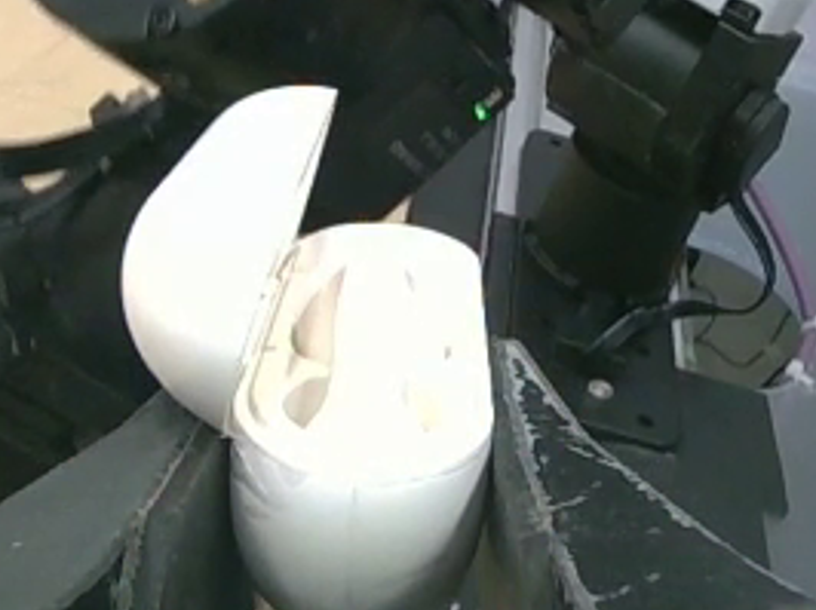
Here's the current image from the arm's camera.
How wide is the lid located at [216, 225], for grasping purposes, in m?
0.014 metres
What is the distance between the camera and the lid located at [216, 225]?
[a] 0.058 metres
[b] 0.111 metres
b
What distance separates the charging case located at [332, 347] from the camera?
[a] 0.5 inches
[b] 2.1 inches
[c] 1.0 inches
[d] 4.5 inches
d
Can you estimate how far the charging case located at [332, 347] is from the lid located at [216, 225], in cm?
1.6 centimetres
